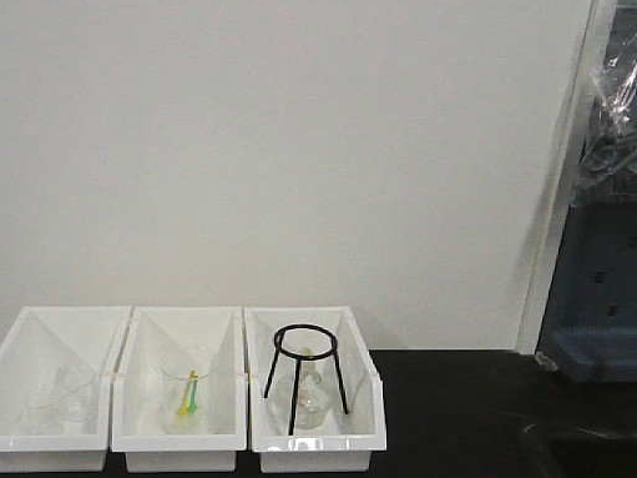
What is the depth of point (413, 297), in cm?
95.1
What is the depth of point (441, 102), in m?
0.840
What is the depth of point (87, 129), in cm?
84.0
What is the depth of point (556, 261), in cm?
90.8
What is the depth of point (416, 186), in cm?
88.2
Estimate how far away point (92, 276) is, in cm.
93.0
